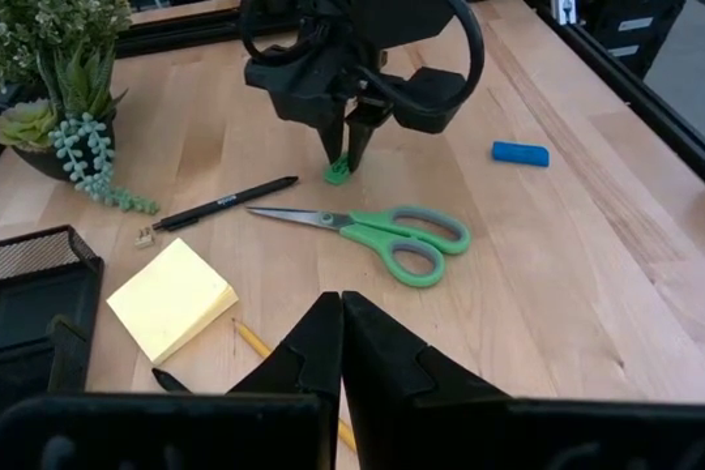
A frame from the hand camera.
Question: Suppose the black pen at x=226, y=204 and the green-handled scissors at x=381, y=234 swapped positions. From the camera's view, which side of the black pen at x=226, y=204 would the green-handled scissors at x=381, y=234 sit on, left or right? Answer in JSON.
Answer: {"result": "left"}

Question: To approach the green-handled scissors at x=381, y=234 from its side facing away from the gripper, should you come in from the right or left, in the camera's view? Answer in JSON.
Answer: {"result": "right"}

